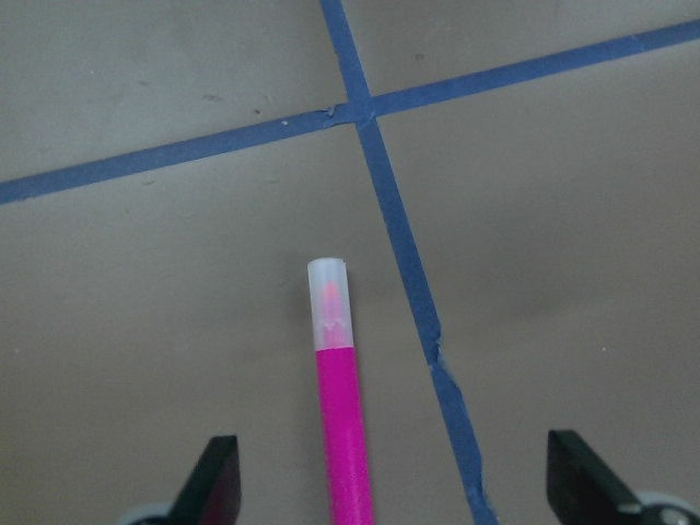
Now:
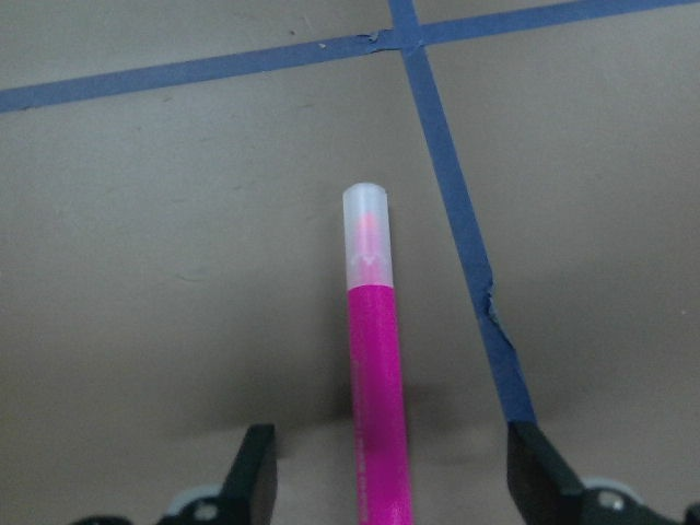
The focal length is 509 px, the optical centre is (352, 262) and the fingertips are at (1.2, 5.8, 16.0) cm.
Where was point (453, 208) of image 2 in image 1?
[405, 268]
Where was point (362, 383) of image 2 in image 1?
[330, 433]
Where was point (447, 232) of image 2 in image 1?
[401, 290]
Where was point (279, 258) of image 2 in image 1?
[255, 323]
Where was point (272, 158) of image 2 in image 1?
[245, 232]
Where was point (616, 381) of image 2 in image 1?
[549, 415]
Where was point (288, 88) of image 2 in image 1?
[256, 165]
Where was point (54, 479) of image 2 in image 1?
out of view
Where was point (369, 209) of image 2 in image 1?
[330, 279]
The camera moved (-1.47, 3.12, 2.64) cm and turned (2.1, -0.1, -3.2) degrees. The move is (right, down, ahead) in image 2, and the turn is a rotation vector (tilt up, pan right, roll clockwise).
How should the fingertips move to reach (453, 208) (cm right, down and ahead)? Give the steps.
In image 1: (405, 268)
Lens distortion: small
Corrected for the turn = (405, 268) rotated by (-2.1, 0.1, 3.2) degrees = (405, 290)
Shift in y = 290 − 208 = 82 px
Pixels from centre = 290 − 262 = 28 px
Depth = (focal length × move down − pixels from centre × move ahead) / shift = (509 × 3.12 − 28 × 2.64) / 82 = (1588.08 − 73.92) / 82 = 1514.16 / 82 = 18.5 cm
Right of the camera = (x − centre x) × depth / focal length = (453 − 352) × 18.5 / 509 = 3.7 cm
Down from the camera = (y − centre y) × depth / focal length = (208 − 262) × 18.5 / 509 = -2.0 cm
Offset = (right, down, depth) − fingertips = (3.7, -2.0, 18.5) − (1.2, 5.8, 16.0) = (2.5, -7.8, 2.5) cm
Between the fingers? no
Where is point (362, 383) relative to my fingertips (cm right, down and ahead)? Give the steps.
In image 1: (330, 433)
Lens distortion: small
Corrected for the turn = (330, 433) rotated by (-2.1, 0.1, 3.2) degrees = (320, 453)
Shift in y = 453 − 383 = 70 px
Pixels from centre = 453 − 262 = 191 px
Depth = (focal length × move down − pixels from centre × move ahead) / shift = (509 × 3.12 − 191 × 2.64) / 70 = (1588.08 − 504.24) / 70 = 1083.84 / 70 = 15.5 cm
Right of the camera = (x − centre x) × depth / focal length = (362 − 352) × 15.5 / 509 = 0.3 cm
Down from the camera = (y − centre y) × depth / focal length = (383 − 262) × 15.5 / 509 = 3.7 cm
Offset = (right, down, depth) − fingertips = (0.3, 3.7, 15.5) − (1.2, 5.8, 16.0) = (-0.9, -2.1, -0.5) cm
Between the fingers? no
